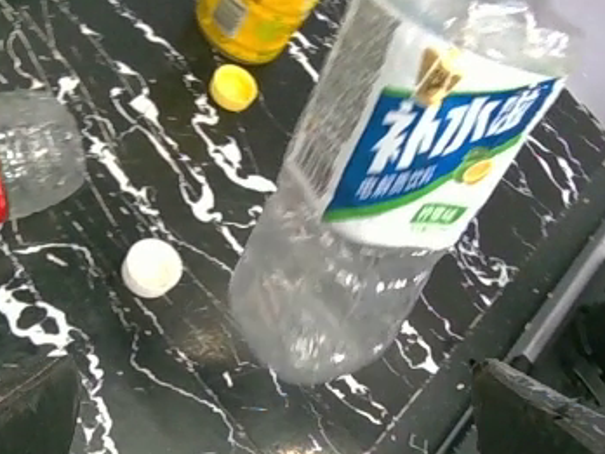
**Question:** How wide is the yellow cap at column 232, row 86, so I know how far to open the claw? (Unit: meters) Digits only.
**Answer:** 0.03

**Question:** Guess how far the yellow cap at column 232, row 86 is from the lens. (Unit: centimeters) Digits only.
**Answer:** 46

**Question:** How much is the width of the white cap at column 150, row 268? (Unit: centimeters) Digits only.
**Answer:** 3

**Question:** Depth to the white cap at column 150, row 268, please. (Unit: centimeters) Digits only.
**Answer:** 37

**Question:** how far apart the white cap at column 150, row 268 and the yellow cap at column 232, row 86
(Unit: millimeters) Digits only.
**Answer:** 158

